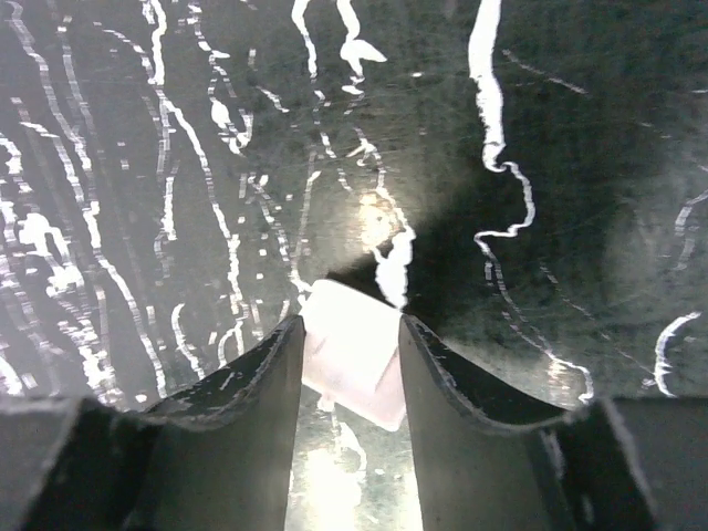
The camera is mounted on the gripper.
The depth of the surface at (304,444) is 0.195 m.
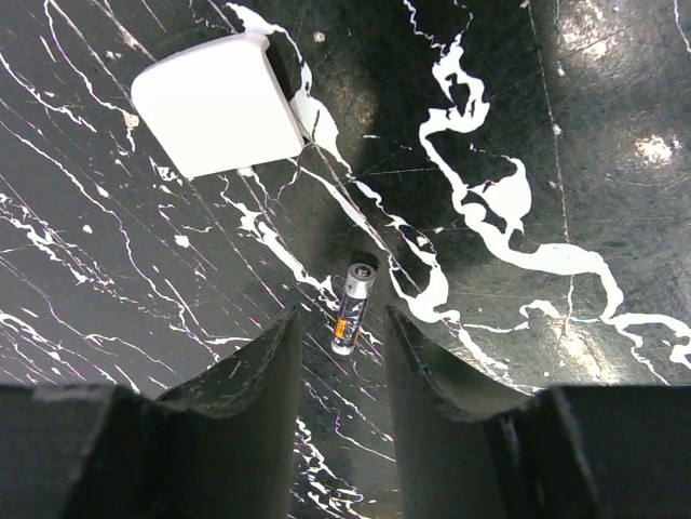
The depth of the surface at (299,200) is 0.144 m.
